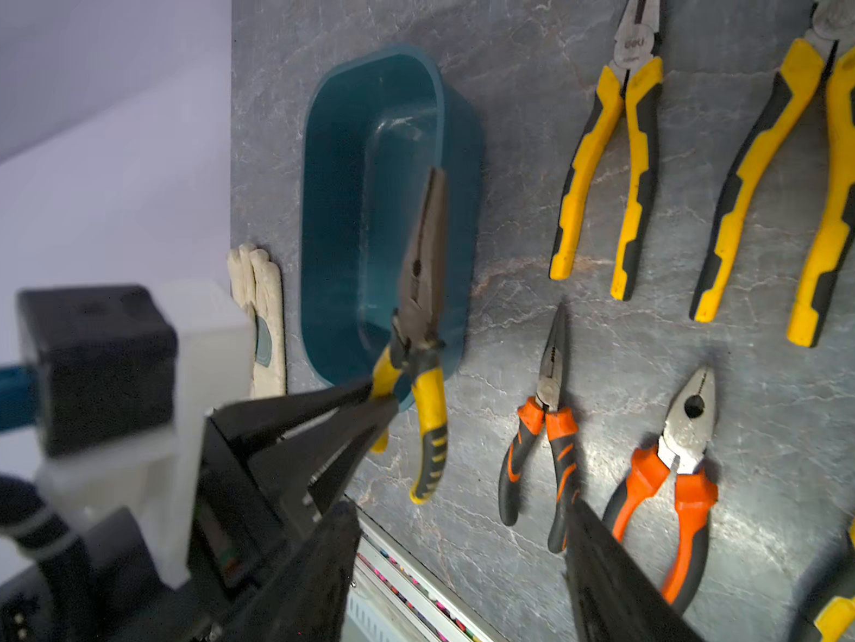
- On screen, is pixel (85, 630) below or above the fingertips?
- Below
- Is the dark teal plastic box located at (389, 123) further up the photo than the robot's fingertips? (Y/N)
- Y
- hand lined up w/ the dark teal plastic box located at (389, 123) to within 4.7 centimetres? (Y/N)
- N
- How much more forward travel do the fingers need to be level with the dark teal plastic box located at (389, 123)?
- Approx. 31.0 centimetres
